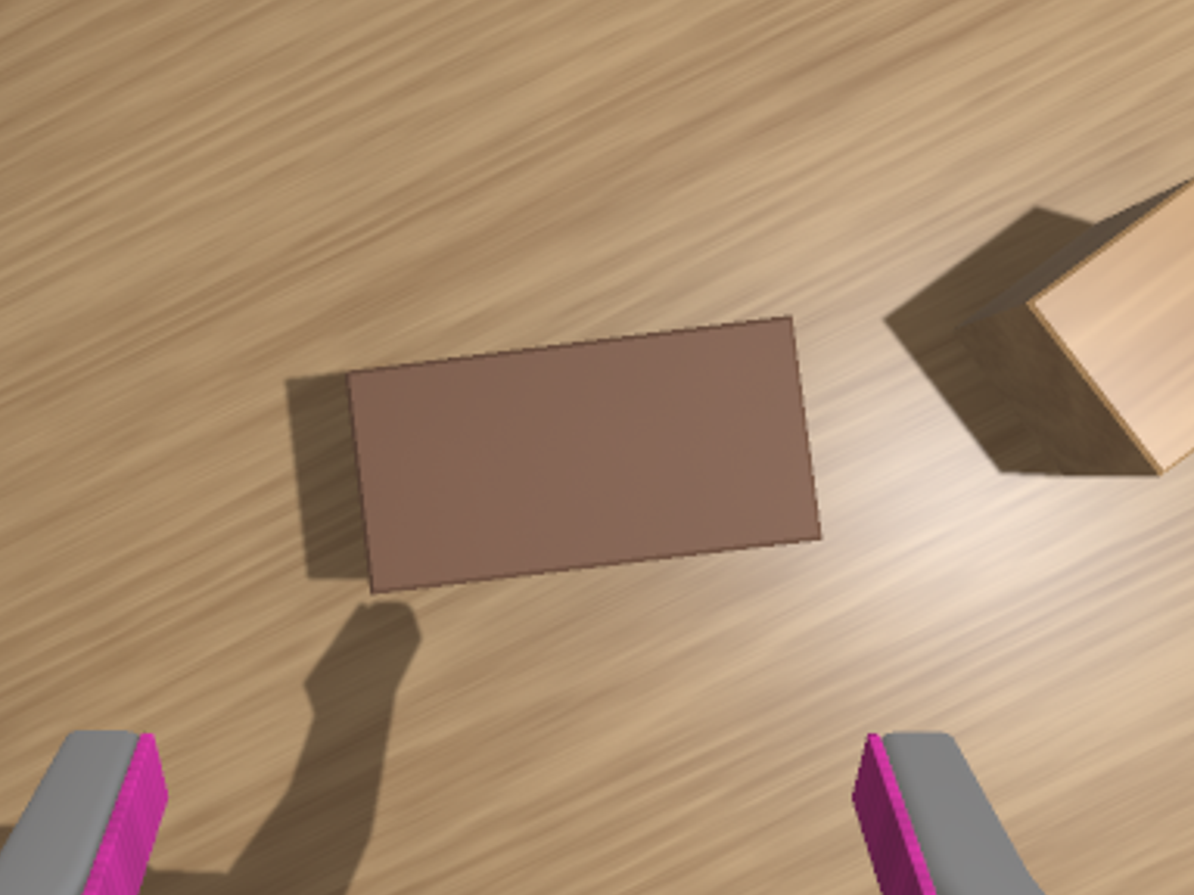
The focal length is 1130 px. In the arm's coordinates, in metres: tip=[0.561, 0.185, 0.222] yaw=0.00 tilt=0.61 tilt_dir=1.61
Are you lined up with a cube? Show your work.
Cube: pixel (1142, 337)
Going straight down, the gripper lands at: (530, 610)
Gap right in the picture ≈ 0.133 m
Gap up in the picture ≈ 0.065 m
Picture right, in the arm's axes = (cos(yaw), sin(yaw)) = (cos(0.00), sin(0.00)) = (1.000, 0.000)
Picture up, in the arm's axes = (-sin(yaw), cos(yaw)) = (0.000, 1.000)
Move = gap right × picture right + gap up × picture up = 0.133 × (1.000, 0.000) + 0.065 × (0.000, 1.000) = (0.133, 0.065) m
Goal = tip + move = (0.561, 0.185) + (0.133, 0.065) = (0.694, 0.250) m
Length of the move = √(0.133² + 0.065²) = 0.148 m
Lined up (within 0.02 m)? 0.148 ≥ 0.02, so no
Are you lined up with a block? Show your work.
Block: pixel (583, 455)
Going straight down, the gripper lands at: (530, 610)
Gap right in the picture ≈ 0.012 m
Gap up in the picture ≈ 0.040 m
Picture right, in the arm's axes = (cos(yaw), sin(yaw)) = (cos(0.00), sin(0.00)) = (1.000, 0.000)
Picture up, in the arm's axes = (-sin(yaw), cos(yaw)) = (0.000, 1.000)
Move = gap right × picture right + gap up × picture up = 0.012 × (1.000, 0.000) + 0.040 × (0.000, 1.000) = (0.012, 0.040) m
Goal = tip + move = (0.561, 0.185) + (0.012, 0.040) = (0.573, 0.225) m
Length of the move = √(0.012² + 0.040²) = 0.042 m
Lined up (within 0.02 m)? 0.042 ≥ 0.02, so no
